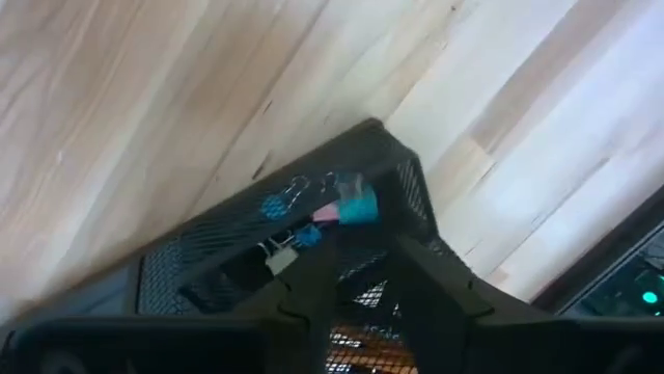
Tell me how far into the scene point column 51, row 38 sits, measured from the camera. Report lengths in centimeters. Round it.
About 10 centimeters.
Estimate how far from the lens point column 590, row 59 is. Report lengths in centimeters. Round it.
About 19 centimeters.
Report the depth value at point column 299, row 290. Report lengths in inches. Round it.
About 3 inches.
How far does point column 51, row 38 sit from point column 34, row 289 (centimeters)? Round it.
About 11 centimeters.
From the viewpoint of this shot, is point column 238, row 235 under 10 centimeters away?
No.
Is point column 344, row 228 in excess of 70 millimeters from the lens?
Yes.
